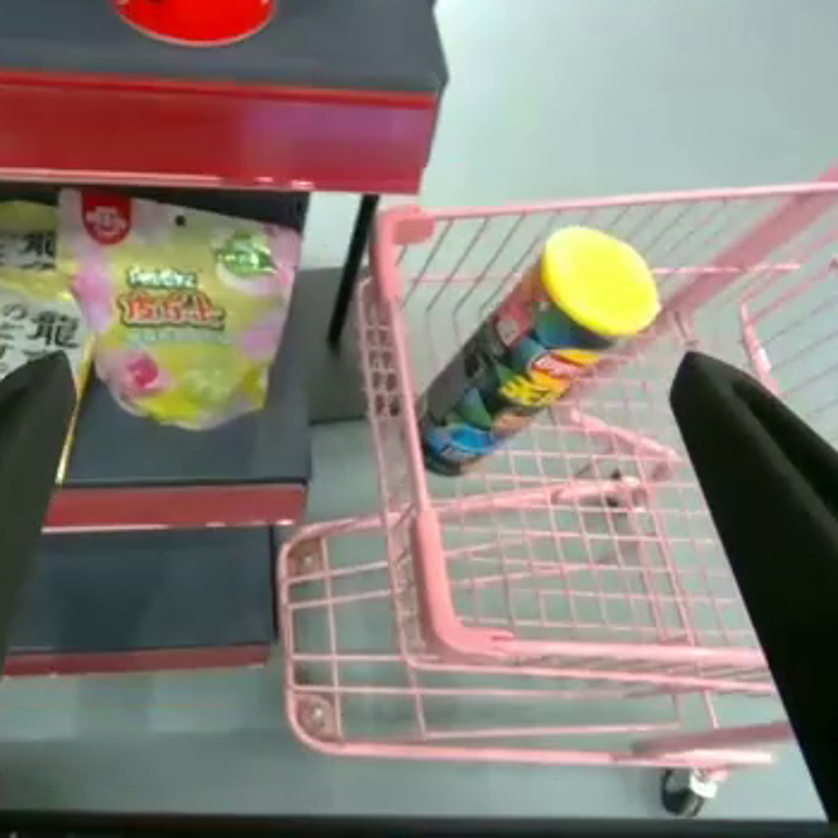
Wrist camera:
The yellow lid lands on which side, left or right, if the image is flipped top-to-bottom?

right

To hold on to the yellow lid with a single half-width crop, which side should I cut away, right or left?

left

